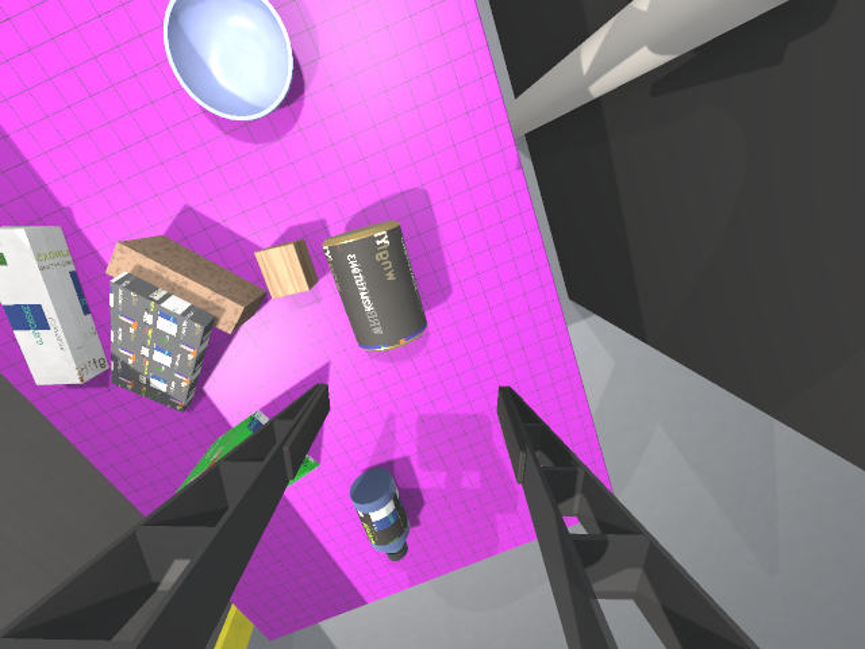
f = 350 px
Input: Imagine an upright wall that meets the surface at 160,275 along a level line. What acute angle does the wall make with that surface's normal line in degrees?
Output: 0
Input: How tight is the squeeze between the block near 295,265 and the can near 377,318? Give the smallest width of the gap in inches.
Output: 0.9
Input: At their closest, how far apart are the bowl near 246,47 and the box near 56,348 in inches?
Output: 7.3
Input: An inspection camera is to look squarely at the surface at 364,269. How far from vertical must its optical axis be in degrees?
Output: 4
